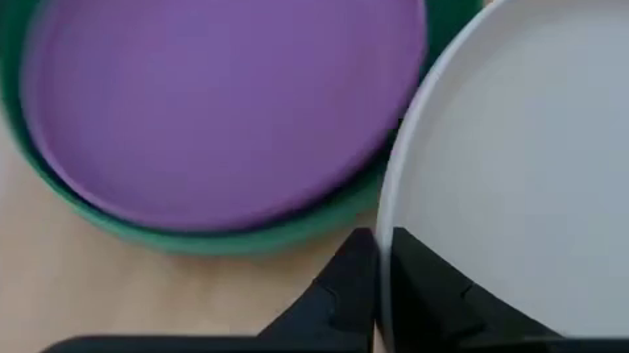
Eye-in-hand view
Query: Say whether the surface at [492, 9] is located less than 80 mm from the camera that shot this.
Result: no
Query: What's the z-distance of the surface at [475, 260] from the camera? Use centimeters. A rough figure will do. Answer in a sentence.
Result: In camera coordinates, the surface at [475, 260] has a depth of 12 cm.
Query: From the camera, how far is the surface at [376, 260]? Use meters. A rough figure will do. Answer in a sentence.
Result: The surface at [376, 260] sits 0.09 m from the camera.
